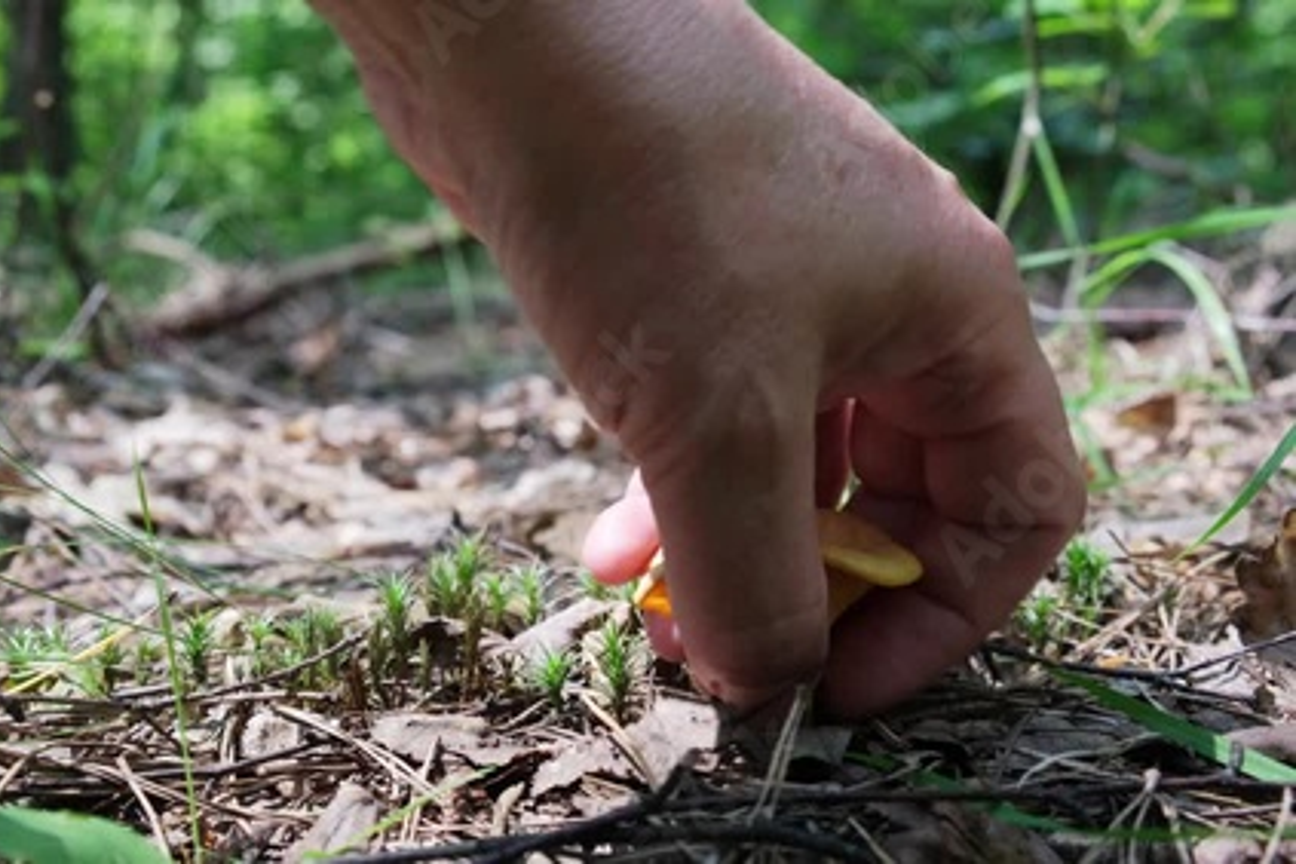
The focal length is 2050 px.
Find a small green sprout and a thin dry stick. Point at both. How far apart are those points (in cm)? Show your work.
Small green sprout: pixel (614, 666), depth ≈ 37.8 cm
Thin dry stick: pixel (782, 755), depth ≈ 34.7 cm
Offset across the image ≈ 2.9 cm
Depth offset = 37.8 − 34.7 = 3.1 cm
Total distance = √(offset across the image² + depth offset²) = √(2.9² + 3.1²) = 4.2 cm
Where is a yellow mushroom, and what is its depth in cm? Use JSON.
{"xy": [841, 562], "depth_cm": 35.3}
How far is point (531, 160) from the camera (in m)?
0.323
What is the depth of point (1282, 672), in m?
0.393
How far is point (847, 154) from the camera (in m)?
0.332
